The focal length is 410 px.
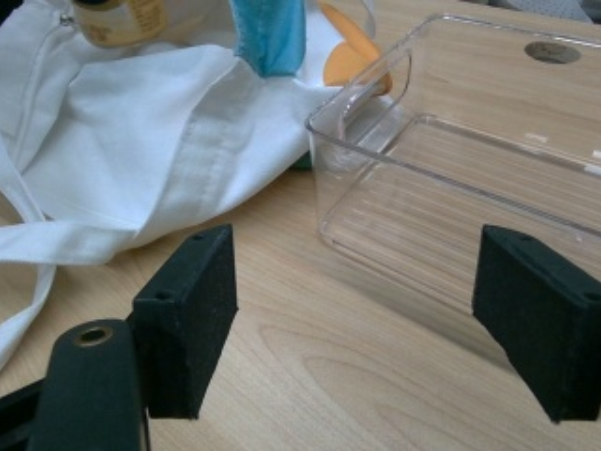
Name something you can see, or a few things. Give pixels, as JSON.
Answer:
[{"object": "clear plastic tray", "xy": [524, 160]}]

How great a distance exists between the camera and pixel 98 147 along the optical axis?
0.976 ft

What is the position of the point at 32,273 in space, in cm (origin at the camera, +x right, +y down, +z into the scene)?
(-15.5, 2.8, 24.4)

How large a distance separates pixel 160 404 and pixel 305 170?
0.750 ft

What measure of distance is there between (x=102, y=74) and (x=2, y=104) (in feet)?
0.232

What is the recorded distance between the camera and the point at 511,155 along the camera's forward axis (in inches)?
11.05

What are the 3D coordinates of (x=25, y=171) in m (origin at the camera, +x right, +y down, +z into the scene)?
(-0.197, -0.038, 0.301)

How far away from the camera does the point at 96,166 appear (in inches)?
11.63

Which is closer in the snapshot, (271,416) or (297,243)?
(271,416)

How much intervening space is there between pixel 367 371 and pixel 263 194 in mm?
137

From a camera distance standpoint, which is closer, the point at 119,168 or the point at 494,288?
the point at 494,288

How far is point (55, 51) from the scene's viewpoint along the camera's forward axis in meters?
0.311

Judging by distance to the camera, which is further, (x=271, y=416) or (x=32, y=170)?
(x=32, y=170)

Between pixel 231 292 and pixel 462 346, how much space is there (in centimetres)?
13.2

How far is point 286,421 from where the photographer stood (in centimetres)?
17.4

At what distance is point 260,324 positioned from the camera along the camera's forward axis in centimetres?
20.8

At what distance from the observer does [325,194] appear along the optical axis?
21.2cm

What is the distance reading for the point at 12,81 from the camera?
0.294 metres
